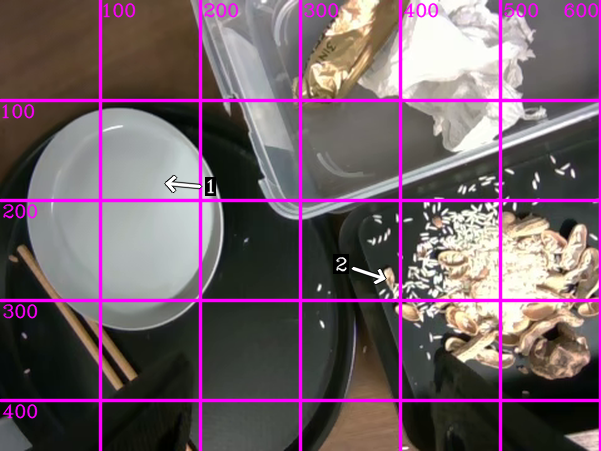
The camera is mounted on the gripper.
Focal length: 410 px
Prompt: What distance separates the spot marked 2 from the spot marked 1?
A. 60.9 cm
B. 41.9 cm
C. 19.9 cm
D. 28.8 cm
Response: C

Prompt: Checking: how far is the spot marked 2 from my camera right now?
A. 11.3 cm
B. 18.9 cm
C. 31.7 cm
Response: C

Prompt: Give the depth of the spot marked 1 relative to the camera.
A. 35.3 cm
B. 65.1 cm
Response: A

